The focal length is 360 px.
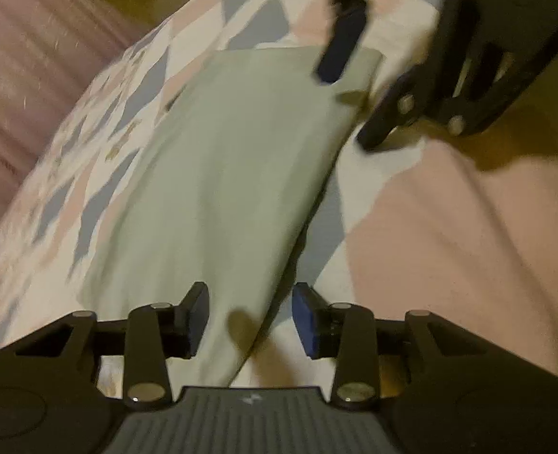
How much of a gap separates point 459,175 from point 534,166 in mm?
34

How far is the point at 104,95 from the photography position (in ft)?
3.35

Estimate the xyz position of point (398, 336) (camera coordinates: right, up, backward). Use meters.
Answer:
(0.033, -0.030, -0.093)

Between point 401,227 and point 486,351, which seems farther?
point 401,227

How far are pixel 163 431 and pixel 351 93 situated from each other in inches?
7.72

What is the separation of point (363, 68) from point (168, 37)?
623 mm

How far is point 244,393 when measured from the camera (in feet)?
0.21

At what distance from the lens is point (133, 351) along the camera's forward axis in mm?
75

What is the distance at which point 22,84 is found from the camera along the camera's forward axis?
1443 mm

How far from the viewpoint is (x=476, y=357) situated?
6.8cm

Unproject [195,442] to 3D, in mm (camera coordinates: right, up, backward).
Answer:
(-13, -35, -50)

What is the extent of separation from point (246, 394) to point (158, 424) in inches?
0.71

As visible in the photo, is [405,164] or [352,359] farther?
[405,164]

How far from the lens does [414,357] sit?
0.257 ft

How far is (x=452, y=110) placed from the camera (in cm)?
11.6

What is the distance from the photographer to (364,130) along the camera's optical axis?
16.7cm

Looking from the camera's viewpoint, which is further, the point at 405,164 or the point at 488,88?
the point at 405,164
